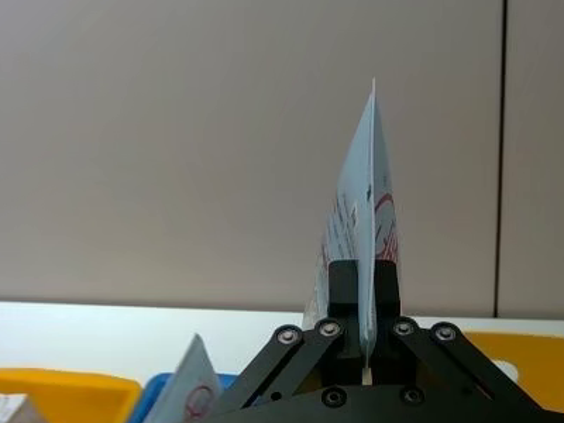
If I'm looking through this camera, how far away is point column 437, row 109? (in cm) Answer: approximately 45.6 cm
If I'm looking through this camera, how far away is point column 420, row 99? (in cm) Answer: approximately 45.5 cm
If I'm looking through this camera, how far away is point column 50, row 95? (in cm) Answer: approximately 54.0 cm
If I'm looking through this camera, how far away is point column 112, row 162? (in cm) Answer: approximately 57.2 cm
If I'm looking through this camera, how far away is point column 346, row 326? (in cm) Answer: approximately 15.5 cm
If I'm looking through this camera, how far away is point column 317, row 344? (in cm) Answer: approximately 14.7 cm
